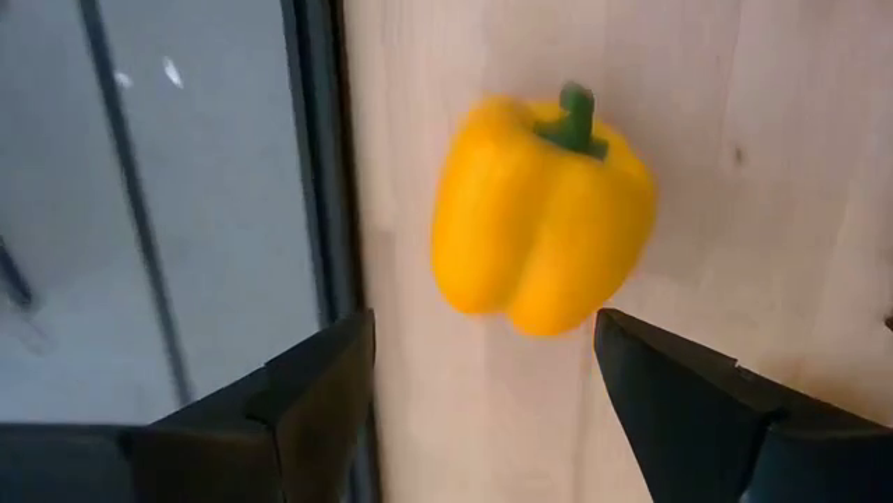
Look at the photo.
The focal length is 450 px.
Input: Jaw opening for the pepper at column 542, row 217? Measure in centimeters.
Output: 7 cm, roughly.
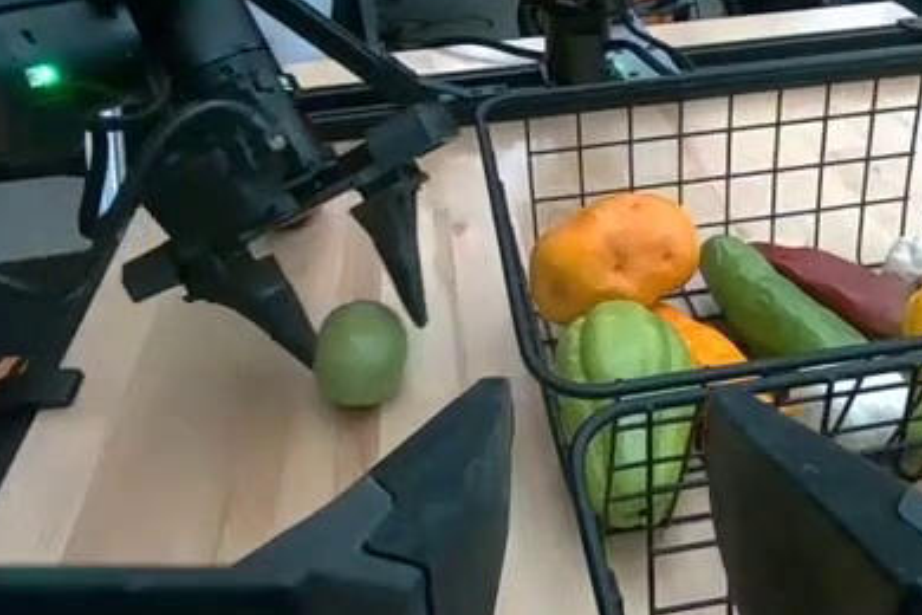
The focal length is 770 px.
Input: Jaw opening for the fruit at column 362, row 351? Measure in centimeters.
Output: 5 cm, roughly.
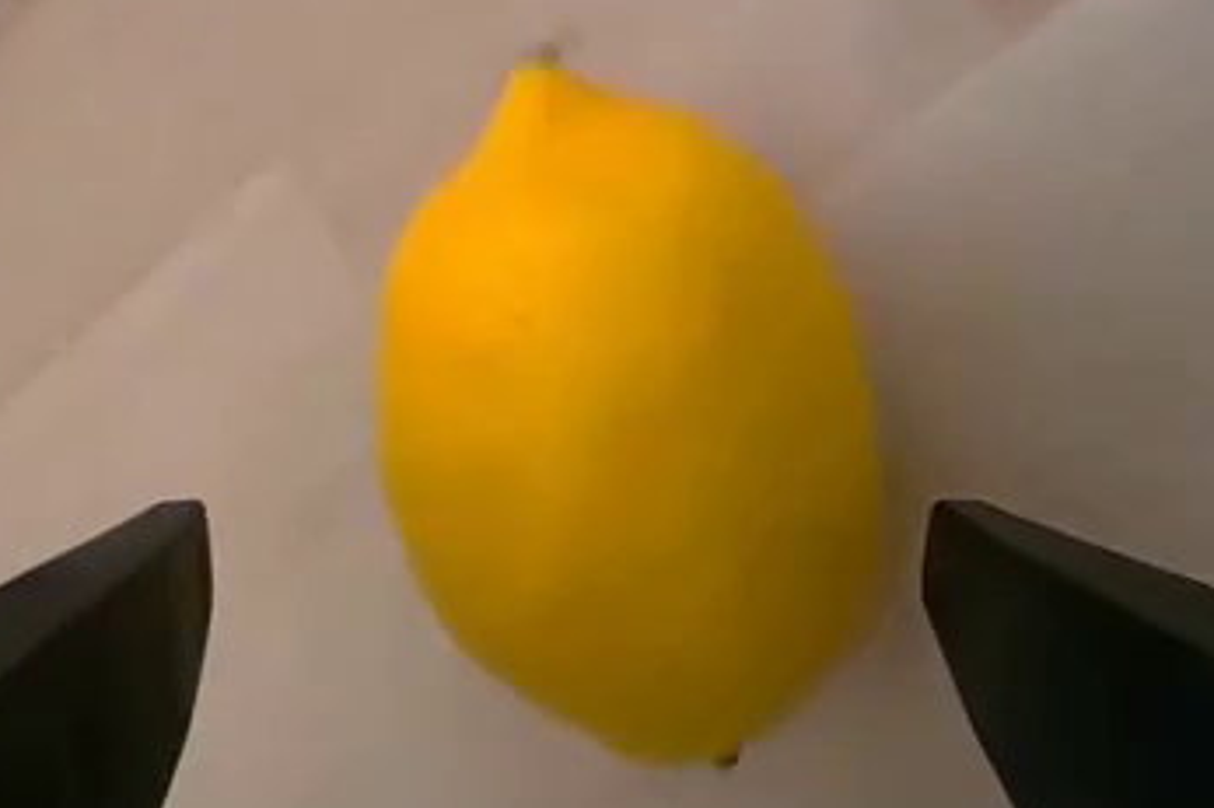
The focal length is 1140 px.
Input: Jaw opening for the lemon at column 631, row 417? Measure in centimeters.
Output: 6 cm, roughly.
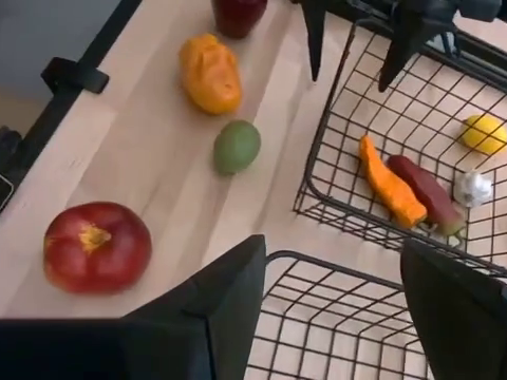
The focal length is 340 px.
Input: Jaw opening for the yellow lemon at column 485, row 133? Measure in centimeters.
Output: 7 cm, roughly.
